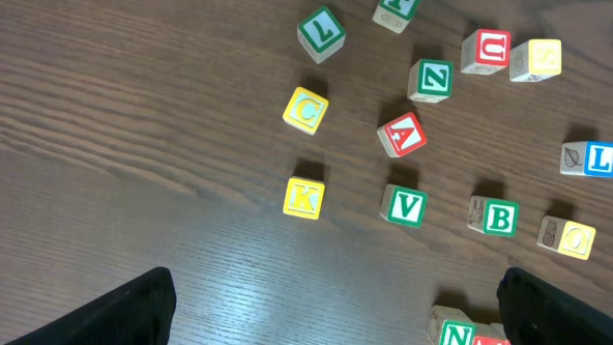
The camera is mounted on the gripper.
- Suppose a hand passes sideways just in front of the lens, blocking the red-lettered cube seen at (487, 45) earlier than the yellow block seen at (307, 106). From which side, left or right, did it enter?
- right
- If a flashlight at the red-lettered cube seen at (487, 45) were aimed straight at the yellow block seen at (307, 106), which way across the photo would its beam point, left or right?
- left
